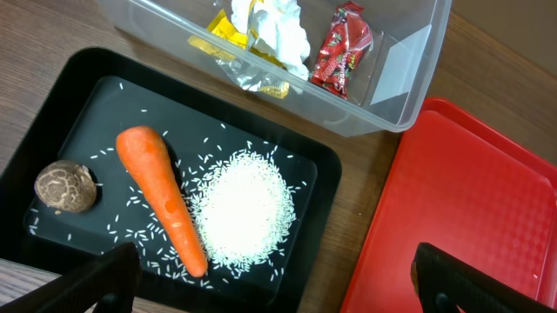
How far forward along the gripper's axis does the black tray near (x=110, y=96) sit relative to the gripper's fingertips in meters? 0.205 m
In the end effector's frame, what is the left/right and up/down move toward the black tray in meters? left by 0.166 m, up by 0.005 m
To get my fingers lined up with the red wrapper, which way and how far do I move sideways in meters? right by 0.080 m
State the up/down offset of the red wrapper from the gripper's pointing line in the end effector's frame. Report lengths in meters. up by 0.052 m
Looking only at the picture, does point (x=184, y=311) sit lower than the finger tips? yes
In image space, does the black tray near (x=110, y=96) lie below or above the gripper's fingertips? above
